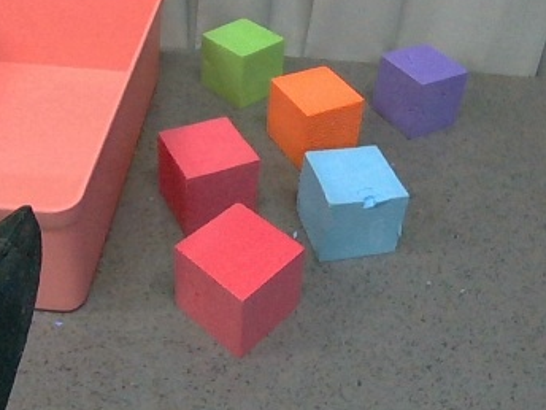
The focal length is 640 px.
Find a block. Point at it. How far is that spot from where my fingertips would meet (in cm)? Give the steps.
Where the fingertips would meet: at (297, 249), depth ≈ 10.2 cm
Block: at (237, 266), depth ≈ 38.1 cm
Ahead = object depth - fingertip depth = 38.1 - 10.2 = 27.9 cm
Right of the fingertips ≈ -1.2 cm
Down from the fingertips ≈ 6.9 cm
Total distance = sqrt(ahead^2 + right^2 + down^2) = sqrt(27.9^2 + (-1.2)^2 + 6.9^2) = 28.8 cm
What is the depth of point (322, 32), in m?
0.71
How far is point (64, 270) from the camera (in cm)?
38.8
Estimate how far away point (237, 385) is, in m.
0.38
